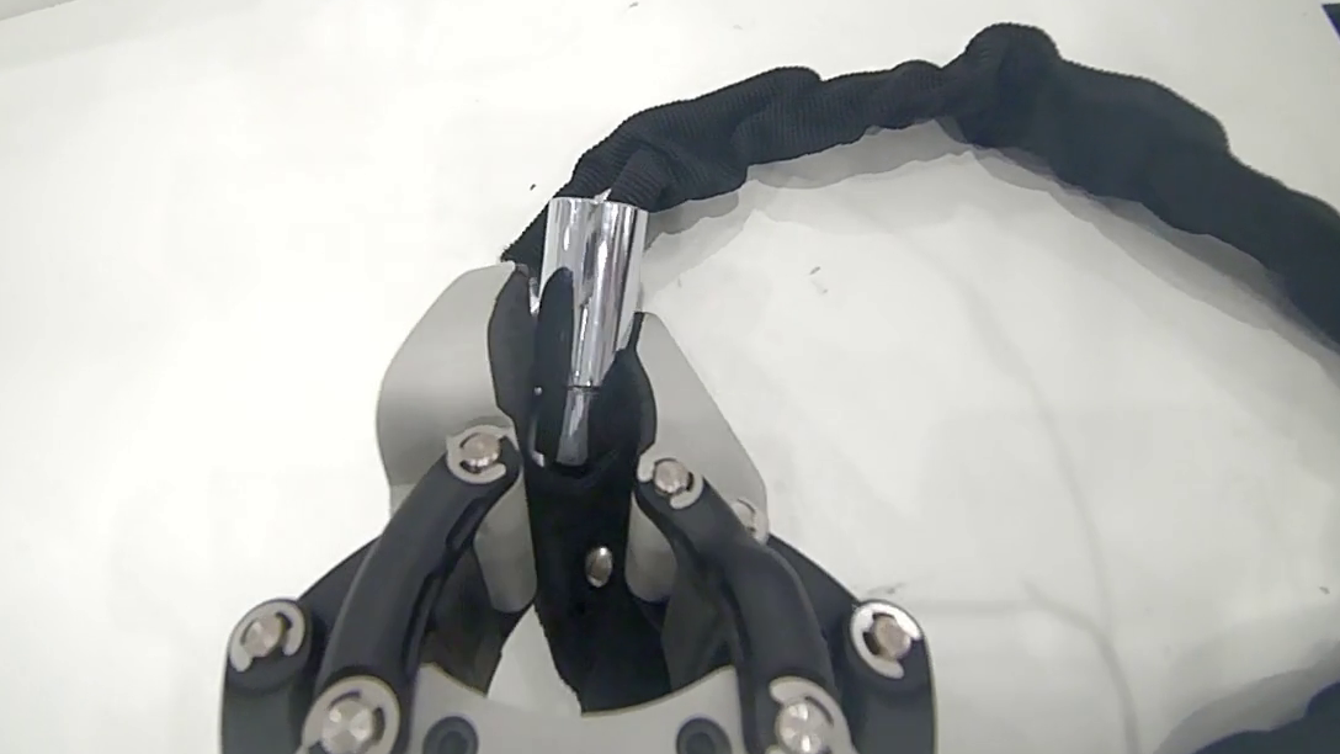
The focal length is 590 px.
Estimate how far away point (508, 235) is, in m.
0.152
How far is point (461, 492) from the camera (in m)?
0.078
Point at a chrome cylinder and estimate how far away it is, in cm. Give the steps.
Location: (590, 238)
Edges: (575, 465), (598, 198)
Apparent size = √((598 - 575)² + (465 - 198)²) = 268 px
Physical size ≈ 4.9 cm
Depth = focal length × physical size / apparent size = 590 × 4.9 / 268 = 10.8 cm
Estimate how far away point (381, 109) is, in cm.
16.9
